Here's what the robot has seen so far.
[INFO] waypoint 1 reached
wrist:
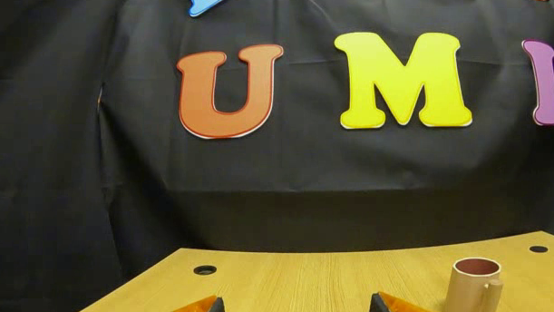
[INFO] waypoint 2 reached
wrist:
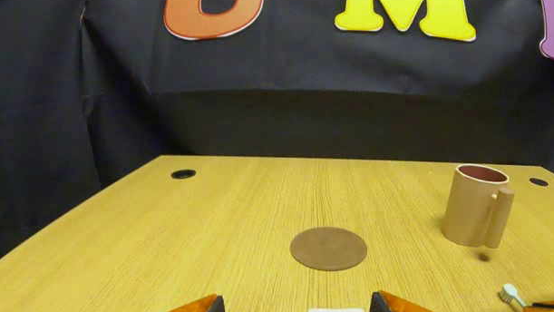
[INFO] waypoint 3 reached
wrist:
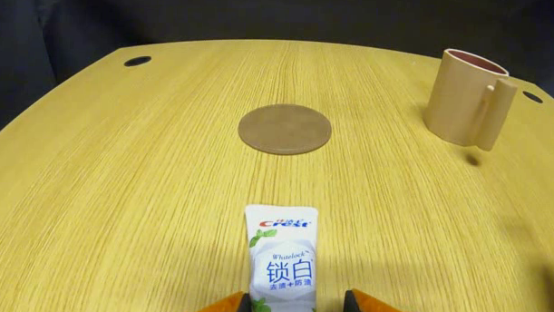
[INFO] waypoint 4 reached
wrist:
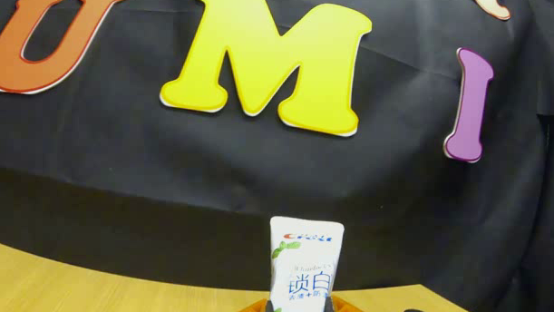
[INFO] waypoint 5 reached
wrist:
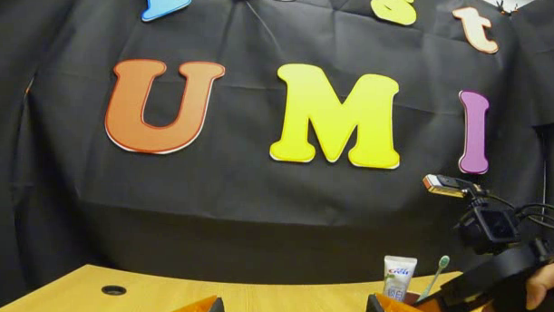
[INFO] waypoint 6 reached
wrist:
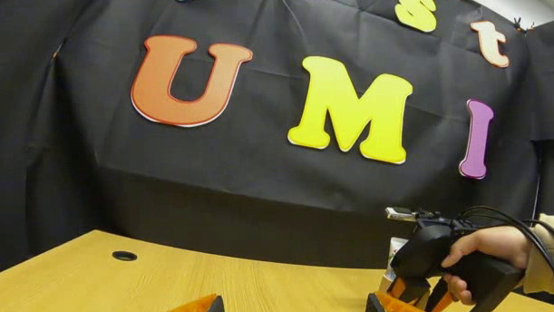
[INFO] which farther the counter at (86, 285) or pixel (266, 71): pixel (266, 71)
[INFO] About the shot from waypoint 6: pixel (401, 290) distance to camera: 306 mm
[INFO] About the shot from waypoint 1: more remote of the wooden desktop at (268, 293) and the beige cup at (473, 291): the wooden desktop
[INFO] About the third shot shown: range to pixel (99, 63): 497 mm
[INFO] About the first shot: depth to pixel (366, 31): 674 mm
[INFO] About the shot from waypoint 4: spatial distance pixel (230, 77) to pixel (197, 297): 411 mm
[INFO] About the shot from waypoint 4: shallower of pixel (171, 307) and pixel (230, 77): pixel (171, 307)
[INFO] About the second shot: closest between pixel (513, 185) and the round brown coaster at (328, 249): the round brown coaster at (328, 249)
